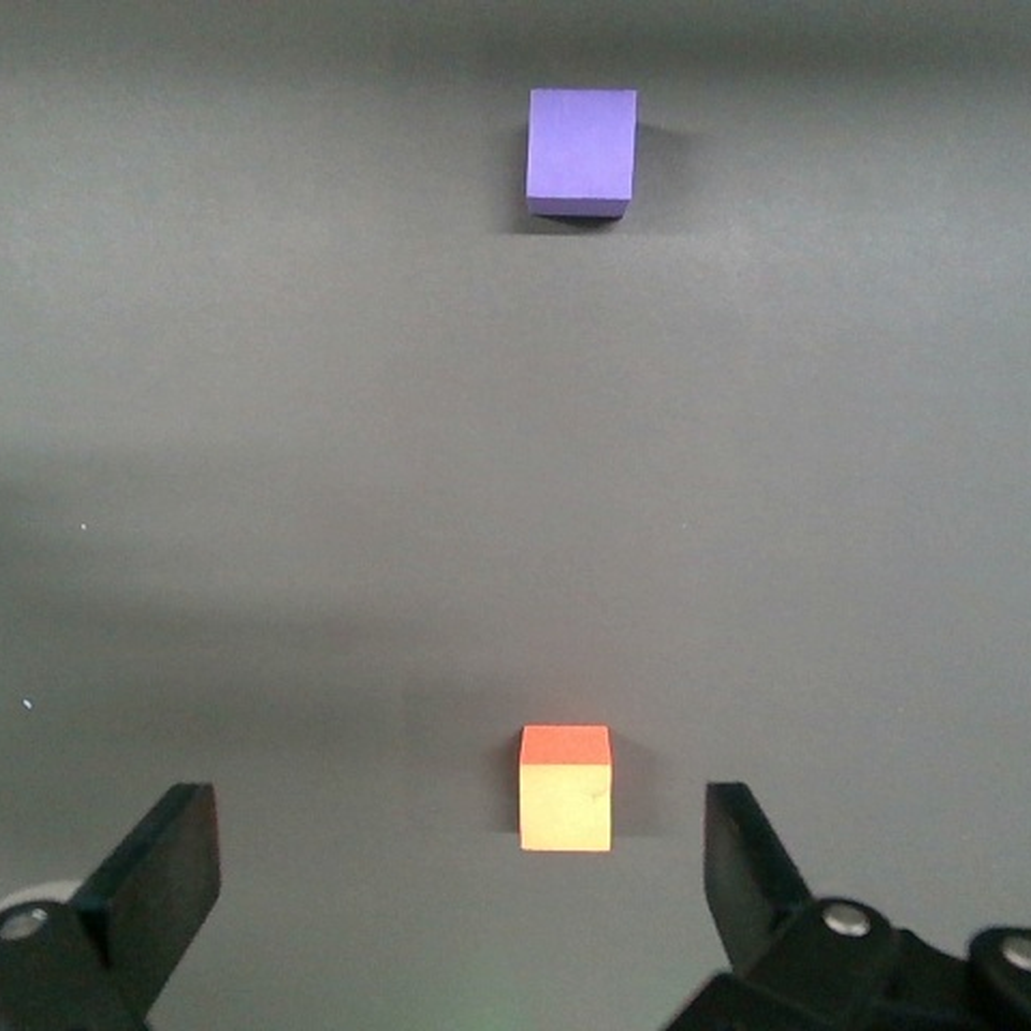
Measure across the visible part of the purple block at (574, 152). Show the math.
Physical size ≈ 5.9 cm
Edge pixels: (529, 151), (633, 154)
Size in the image = √((633 − 529)² + (154 − 151)²) = 104 px
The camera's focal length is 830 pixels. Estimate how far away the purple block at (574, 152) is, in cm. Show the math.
Distance = focal length × physical size ÷ size in the image = 830 × 5.9 ÷ 104 = 47.1 cm
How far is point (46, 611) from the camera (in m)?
0.61
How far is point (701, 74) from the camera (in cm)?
52.0
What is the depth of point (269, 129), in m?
0.55
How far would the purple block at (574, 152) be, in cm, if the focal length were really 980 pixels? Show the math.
Distance = focal length × physical size ÷ size in the image = 980 × 5.9 ÷ 104 = 55.6 cm
